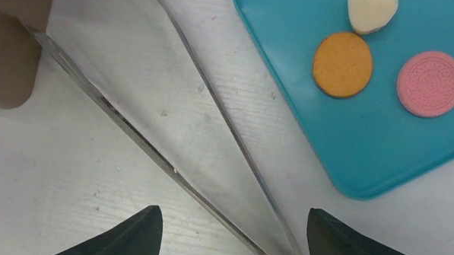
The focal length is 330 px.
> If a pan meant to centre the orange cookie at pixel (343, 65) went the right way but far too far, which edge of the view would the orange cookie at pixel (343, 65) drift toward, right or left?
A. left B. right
A. left
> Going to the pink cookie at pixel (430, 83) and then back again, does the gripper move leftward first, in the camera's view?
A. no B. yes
A. no
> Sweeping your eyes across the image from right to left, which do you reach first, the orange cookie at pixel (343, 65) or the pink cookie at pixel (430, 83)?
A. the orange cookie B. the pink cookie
B. the pink cookie
